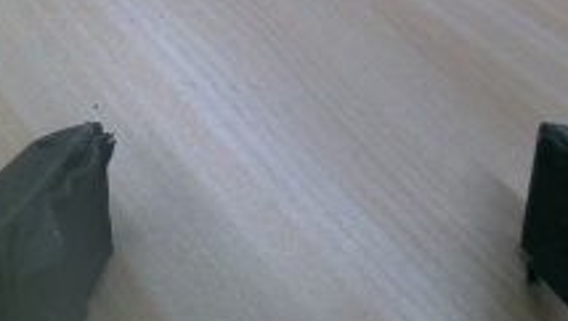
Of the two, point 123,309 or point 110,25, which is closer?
point 123,309

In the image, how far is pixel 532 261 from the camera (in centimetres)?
10.3

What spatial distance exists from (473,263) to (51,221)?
73 millimetres

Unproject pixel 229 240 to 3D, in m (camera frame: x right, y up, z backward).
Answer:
(-0.010, -0.014, -0.107)

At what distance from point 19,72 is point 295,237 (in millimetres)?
69

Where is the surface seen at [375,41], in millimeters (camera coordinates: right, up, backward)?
(20, 26, -126)

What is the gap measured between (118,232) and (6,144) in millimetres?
31

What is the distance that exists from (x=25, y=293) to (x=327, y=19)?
0.288 ft

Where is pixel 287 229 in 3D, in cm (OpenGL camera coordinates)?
(0.1, -1.3, -10.8)

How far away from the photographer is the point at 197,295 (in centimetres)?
10.2

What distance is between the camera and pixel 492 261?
10.6 centimetres

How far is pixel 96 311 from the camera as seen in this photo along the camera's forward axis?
10.1 centimetres

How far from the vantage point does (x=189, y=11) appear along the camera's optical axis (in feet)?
0.422

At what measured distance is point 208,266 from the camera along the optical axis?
10.4 centimetres

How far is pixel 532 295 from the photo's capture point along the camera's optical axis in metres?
0.103

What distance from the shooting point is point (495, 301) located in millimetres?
103

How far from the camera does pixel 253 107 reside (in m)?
0.118

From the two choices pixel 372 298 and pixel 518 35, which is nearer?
pixel 372 298

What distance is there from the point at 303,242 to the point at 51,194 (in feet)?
0.164

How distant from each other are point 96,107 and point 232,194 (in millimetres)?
35
